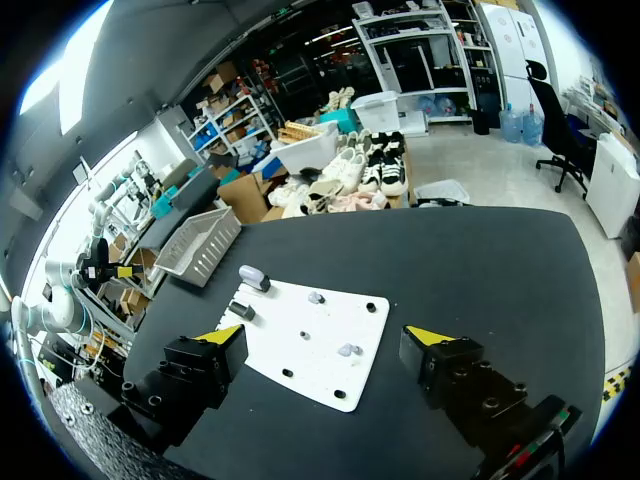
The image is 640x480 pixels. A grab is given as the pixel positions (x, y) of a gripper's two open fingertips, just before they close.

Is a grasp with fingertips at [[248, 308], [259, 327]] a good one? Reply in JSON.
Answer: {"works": true}

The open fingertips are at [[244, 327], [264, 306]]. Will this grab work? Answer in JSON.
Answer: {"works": true}

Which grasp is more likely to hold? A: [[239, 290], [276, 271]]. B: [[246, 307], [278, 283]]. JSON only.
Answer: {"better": "A", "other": "slips"}

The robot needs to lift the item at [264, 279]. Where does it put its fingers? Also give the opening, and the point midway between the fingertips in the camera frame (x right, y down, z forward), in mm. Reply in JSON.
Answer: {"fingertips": [[251, 291], [264, 271]], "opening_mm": 44, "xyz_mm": [-121, 55, 368]}

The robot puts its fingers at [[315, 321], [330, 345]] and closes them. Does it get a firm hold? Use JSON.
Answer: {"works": false, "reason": "misses"}

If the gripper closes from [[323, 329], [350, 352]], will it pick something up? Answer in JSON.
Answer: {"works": false, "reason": "finger_hits_object"}

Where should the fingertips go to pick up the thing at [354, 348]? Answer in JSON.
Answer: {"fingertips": [[342, 342], [360, 361]]}

